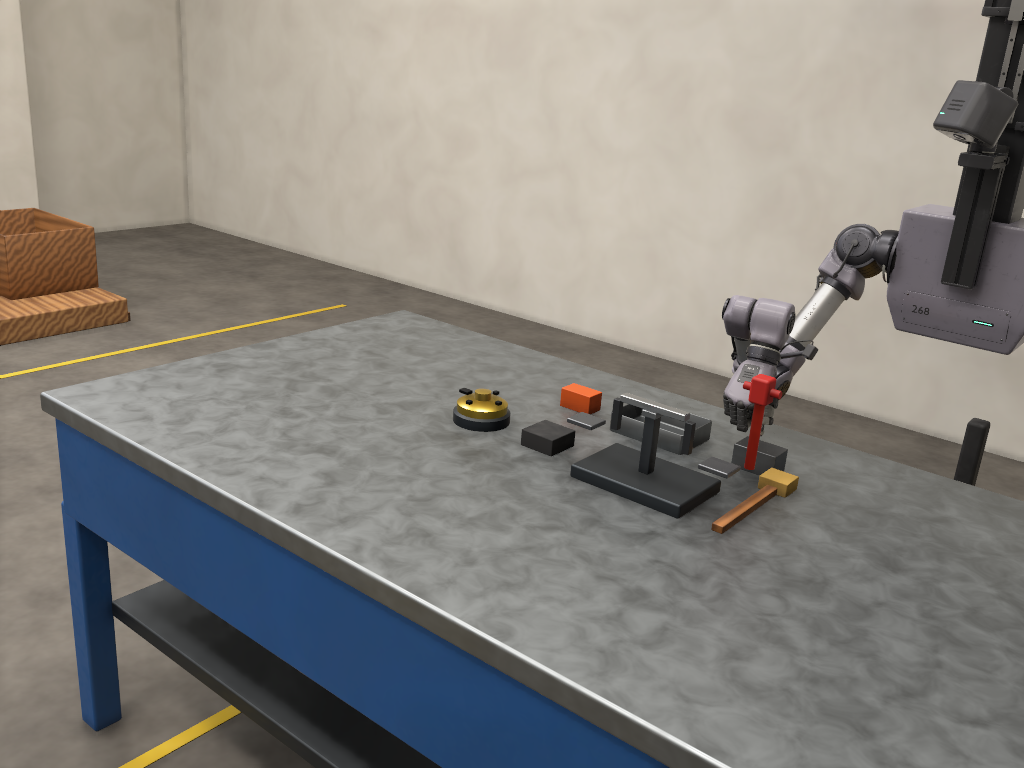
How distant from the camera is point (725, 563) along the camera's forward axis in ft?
5.13

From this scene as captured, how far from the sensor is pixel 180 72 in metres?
7.70

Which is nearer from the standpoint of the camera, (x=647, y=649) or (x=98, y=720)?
(x=647, y=649)

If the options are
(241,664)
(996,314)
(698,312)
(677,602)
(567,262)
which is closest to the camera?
(677,602)

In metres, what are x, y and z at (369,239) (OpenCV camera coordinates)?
(-1.009, -1.023, 6.770)

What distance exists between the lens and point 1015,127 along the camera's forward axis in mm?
1820

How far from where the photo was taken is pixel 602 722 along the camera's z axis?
3.998ft

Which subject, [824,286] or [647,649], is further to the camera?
[824,286]

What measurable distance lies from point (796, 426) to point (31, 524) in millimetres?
3290

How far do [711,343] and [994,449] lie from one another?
4.900ft

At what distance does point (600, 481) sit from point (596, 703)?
0.61 m

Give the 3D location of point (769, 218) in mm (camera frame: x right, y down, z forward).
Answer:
(1310, -842, 4865)

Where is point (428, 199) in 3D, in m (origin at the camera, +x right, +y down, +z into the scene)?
(-0.553, -1.221, 6.326)

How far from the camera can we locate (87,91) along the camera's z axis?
23.503ft

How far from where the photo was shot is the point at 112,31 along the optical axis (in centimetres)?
719.0

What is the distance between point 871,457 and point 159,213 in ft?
23.25

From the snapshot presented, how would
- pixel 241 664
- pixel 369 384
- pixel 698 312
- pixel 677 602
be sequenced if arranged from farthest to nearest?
1. pixel 698 312
2. pixel 369 384
3. pixel 241 664
4. pixel 677 602

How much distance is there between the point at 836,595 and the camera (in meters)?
1.49

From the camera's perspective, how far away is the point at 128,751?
7.403ft

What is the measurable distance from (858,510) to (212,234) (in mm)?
6864

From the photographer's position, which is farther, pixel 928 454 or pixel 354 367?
pixel 928 454

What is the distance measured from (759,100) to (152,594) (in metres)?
3.77

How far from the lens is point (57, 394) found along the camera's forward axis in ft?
6.71
